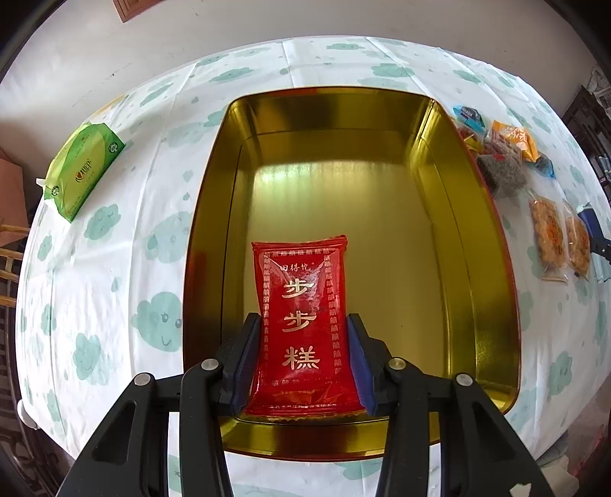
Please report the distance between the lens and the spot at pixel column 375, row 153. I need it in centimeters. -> Around 18.3 cm
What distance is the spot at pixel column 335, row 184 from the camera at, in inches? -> Around 6.9 in
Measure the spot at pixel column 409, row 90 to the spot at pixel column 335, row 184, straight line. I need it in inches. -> Around 7.7 in
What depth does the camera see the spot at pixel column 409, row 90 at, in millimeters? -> Around 219 mm
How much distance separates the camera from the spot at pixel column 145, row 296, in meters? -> Around 0.156 m
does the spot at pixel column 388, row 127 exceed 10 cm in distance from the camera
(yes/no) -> Yes
